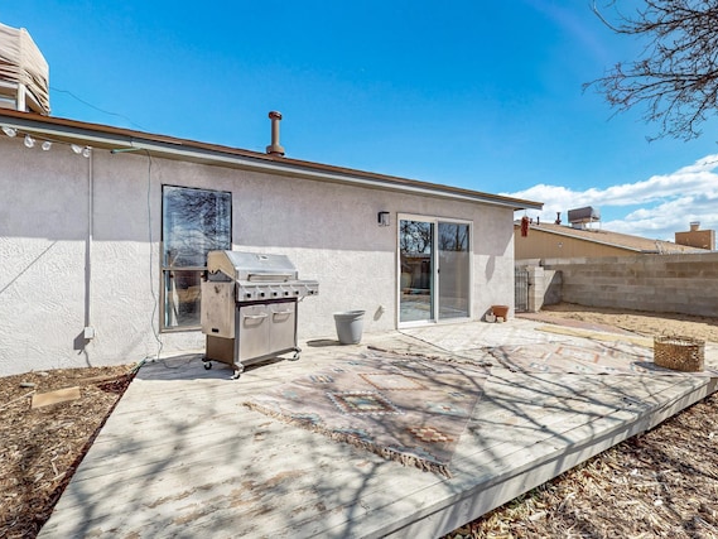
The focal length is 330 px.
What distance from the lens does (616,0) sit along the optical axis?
3.30 m

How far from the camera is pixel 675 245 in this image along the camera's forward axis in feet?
60.5

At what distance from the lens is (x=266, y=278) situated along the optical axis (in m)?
4.12

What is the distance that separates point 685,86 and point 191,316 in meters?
6.57

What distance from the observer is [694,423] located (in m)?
3.37

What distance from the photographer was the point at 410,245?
6.96m

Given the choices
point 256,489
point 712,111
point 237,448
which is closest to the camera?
point 256,489

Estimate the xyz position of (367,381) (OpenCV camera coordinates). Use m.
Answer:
(0.09, 1.21, 3.60)

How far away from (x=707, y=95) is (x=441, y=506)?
473 centimetres

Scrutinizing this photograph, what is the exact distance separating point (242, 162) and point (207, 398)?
3.22 meters

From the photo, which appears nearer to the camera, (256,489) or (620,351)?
(256,489)

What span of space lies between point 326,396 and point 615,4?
4.73m

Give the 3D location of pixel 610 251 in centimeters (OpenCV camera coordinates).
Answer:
(1100, -78, 1489)

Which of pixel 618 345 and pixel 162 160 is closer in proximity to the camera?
pixel 162 160

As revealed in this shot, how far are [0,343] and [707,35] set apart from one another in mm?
8133

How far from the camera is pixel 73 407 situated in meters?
3.04

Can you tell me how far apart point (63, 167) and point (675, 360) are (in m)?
7.84

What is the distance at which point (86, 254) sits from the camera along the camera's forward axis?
4.23m

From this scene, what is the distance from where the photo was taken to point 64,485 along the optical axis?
193cm

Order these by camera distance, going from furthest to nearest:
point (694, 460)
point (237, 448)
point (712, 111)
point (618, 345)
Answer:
point (618, 345) → point (712, 111) → point (694, 460) → point (237, 448)

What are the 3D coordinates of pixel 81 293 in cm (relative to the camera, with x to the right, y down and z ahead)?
(-358, 31, 421)

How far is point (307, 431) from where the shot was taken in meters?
2.48

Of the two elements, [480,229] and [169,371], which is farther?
[480,229]
